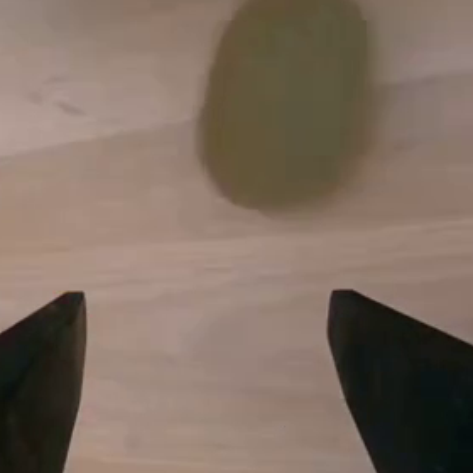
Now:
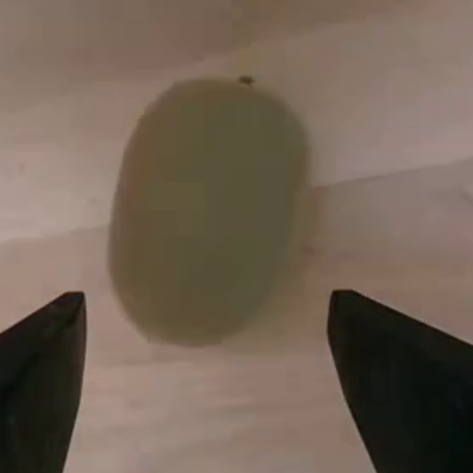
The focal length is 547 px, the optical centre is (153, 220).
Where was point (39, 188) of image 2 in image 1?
[136, 90]
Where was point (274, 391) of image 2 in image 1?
[331, 260]
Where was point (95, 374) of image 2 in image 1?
[177, 246]
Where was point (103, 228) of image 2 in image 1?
[191, 124]
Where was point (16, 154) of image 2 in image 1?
[117, 62]
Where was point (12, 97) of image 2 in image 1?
[116, 12]
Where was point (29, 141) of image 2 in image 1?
[129, 50]
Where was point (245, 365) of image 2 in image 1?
[307, 239]
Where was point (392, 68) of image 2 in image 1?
out of view
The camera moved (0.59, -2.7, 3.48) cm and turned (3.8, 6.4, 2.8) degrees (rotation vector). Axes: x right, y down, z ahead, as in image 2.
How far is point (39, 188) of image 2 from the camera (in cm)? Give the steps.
Match in image 1: (136, 90)
Lens distortion: small
Without the rotation = (136, 90) rotated by (-3.8, -6.4, -2.8) degrees = (70, 129)
Shift in y = 129 − 188 = -59 px
Pixels from centre = 129 − 220 = -91 px
Depth = (focal length × move down − pixels from centre × move ahead) / shift = (547 × (-2.7) − (-91) × 3.48) / (-59) = (-1476.9 − (-316.68)) / (-59) = -1160.22 / (-59) = 19.7 cm
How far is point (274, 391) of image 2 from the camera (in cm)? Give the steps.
Match in image 1: (331, 260)
Lens distortion: small
Without the rotation = (331, 260) rotated by (-3.8, -6.4, -2.8) degrees = (269, 288)
Shift in y = 288 − 391 = -103 px
Pixels from centre = 288 − 220 = 68 px
Depth = (focal length × move down − pixels from centre × move ahead) / shift = (547 × (-2.7) − 68 × 3.48) / (-103) = (-1476.9 − 236.64) / (-103) = -1713.54 / (-103) = 16.6 cm
